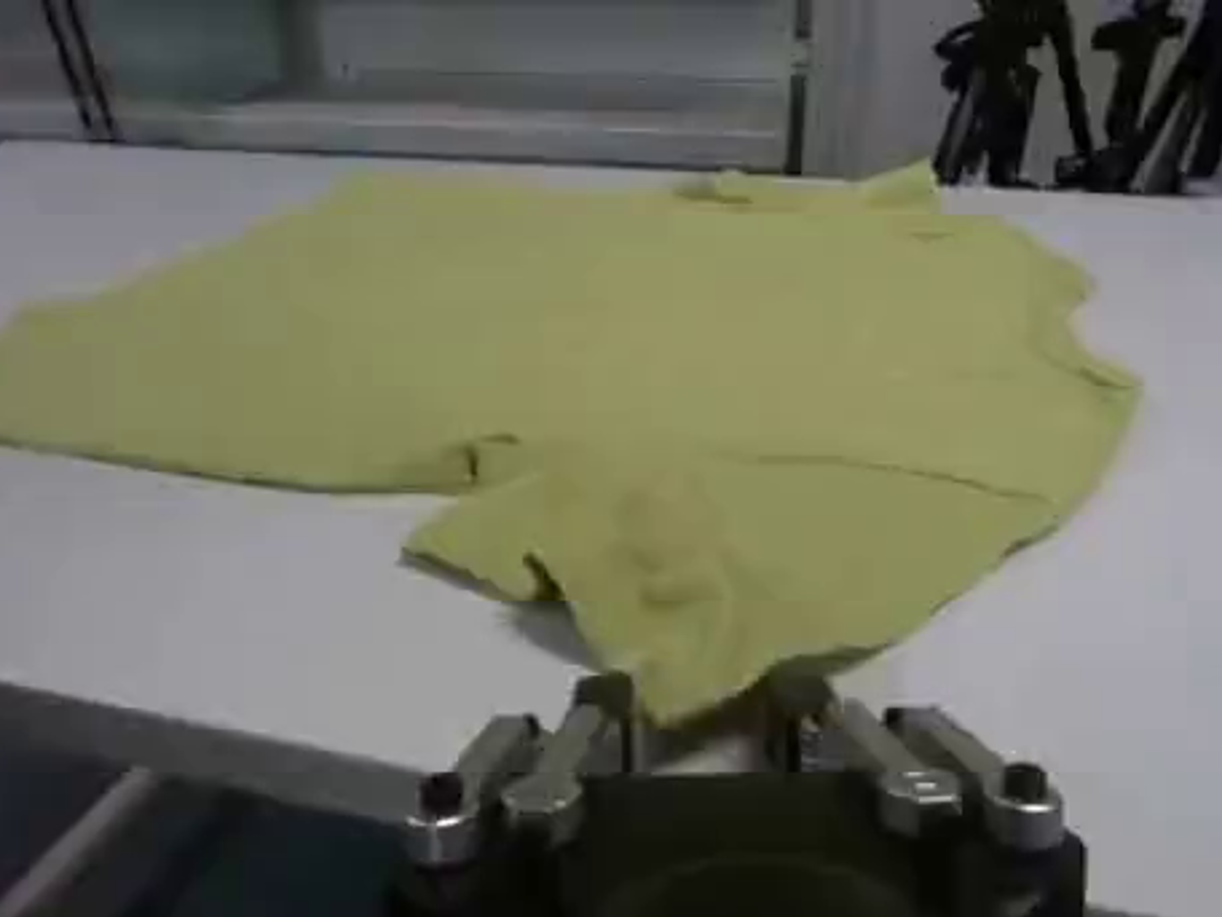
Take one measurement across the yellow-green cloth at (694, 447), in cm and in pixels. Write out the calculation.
Actual size ~ 42.9 cm
Edge pixels: (22, 447), (1113, 447)
Size in pixels = 1113 - 22 = 1091 px
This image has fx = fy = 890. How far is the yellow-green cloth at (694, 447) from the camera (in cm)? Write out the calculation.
Distance = focal length * actual size / size in pixels = 890 * 42.9 / 1091 = 35.0 cm
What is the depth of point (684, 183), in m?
0.657
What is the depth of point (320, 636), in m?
0.257
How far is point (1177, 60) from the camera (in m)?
1.171
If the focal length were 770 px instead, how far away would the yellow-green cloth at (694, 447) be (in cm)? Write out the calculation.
Distance = focal length * actual size / size in pixels = 770 * 42.9 / 1091 = 30.3 cm
